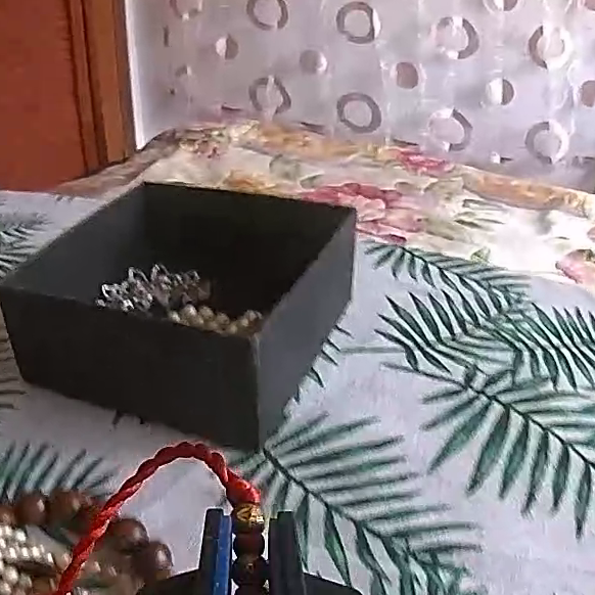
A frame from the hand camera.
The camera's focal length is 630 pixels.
What's the straight distance from the black box @ x=278, y=257 over to the palm-leaf bedspread @ x=556, y=483 (millimetres)? Answer: That's roughly 180 mm.
Can you see whether the black box @ x=278, y=257 or the palm-leaf bedspread @ x=556, y=483 is farther from the camera? Answer: I'd go with the black box.
Quick one: is the black box @ x=278, y=257 under 77 mm wide? Answer: nope
